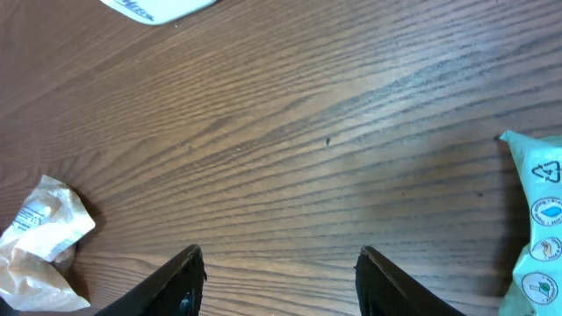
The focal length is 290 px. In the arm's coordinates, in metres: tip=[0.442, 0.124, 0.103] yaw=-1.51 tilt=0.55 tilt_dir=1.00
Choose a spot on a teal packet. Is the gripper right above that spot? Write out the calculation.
Teal packet: pixel (531, 298)
Where the gripper would land: (350, 192)
Gap right in the image ~ 0.088 m
Gap up in the image ~ -0.030 m
Image right, in the arm's axes = (cos(yaw), sin(yaw)) = (cos(-1.51), sin(-1.51)) = (0.061, -0.998)
Image up, in the arm's axes = (-sin(yaw), cos(yaw)) = (0.998, 0.061)
Move = gap right * image right + gap up * image up = 0.088 * (0.061, -0.998) + (-0.030) * (0.998, 0.061) = (-0.025, -0.090) m
New position = tip + move = (0.442, 0.124) + (-0.025, -0.090) = (0.417, 0.034) m
Distance to move = sqrt((-0.025)**2 + (-0.090)**2) = 0.093 m
Lined up (within 0.02 m)? 0.093 >= 0.02, so no
